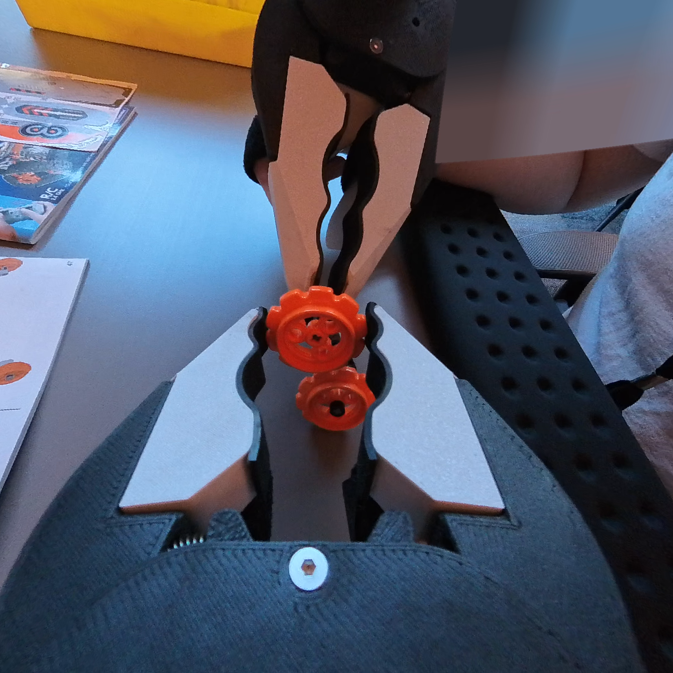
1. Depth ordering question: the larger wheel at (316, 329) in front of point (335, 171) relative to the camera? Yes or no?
Yes
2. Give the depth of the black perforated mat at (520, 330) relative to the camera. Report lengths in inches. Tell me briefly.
The black perforated mat at (520, 330) appears at a camera distance of 8.5 in.
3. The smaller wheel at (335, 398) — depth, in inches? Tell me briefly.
The depth of the smaller wheel at (335, 398) is 5.7 in.
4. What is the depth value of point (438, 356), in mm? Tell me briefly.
In this image, the depth of point (438, 356) is roughly 212 mm.
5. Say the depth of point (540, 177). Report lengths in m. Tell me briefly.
Along the camera's viewing axis, point (540, 177) is 0.292 m out.
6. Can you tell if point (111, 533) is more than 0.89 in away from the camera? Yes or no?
Yes
